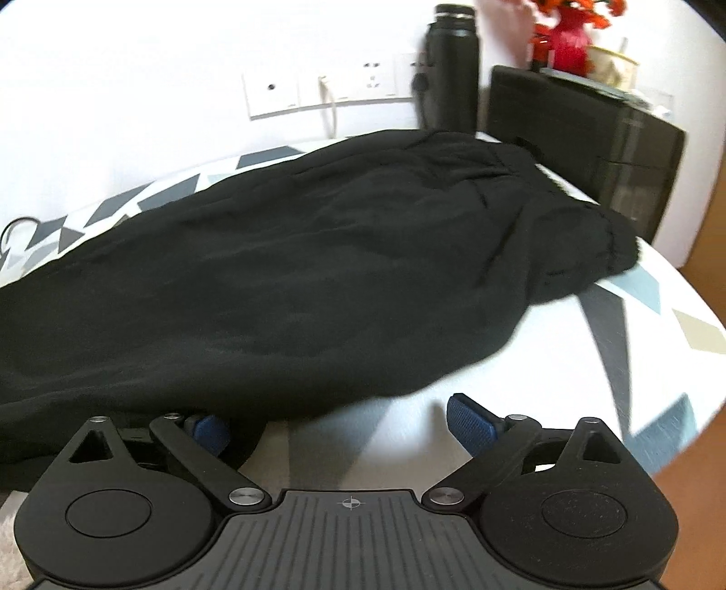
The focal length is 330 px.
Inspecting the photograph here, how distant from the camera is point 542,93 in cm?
37.7

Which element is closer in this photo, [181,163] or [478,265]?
[478,265]

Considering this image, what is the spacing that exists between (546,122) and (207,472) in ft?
1.900

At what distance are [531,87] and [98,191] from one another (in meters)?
0.772

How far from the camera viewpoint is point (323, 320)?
159 millimetres

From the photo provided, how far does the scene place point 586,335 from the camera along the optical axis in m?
0.193

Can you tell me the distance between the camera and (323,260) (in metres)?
0.192

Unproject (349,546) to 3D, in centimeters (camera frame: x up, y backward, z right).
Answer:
(-3.7, -4.5, 0.0)

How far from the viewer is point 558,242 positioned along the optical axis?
0.221 meters

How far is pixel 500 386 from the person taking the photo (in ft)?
0.571

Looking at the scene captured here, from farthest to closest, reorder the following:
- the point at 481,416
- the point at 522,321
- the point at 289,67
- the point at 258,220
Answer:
the point at 289,67 > the point at 258,220 > the point at 522,321 > the point at 481,416

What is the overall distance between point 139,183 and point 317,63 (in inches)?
14.61

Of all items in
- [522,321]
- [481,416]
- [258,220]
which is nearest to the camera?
[481,416]

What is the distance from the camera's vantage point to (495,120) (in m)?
0.506

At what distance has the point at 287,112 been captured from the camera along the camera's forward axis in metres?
0.488

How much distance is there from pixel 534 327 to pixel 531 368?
0.036 metres

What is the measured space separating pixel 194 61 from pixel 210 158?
181 millimetres

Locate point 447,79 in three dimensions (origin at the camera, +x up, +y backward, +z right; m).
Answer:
(0.376, -0.427, 0.159)

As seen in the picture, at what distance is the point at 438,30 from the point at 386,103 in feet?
0.560

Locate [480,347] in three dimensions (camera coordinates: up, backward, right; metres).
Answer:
(-0.016, -0.168, 0.069)

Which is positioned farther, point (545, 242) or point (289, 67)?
point (289, 67)

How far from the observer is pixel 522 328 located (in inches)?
7.87

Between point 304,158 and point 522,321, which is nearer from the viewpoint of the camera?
point 522,321
